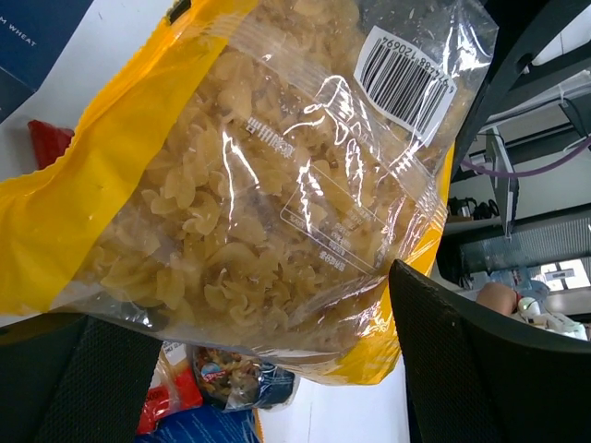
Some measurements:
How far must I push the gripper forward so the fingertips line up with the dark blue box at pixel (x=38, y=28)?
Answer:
Roughly 18.8 cm.
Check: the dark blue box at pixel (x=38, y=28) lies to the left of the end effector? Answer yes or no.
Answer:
Yes.
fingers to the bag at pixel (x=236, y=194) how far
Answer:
Roughly 6.0 cm.
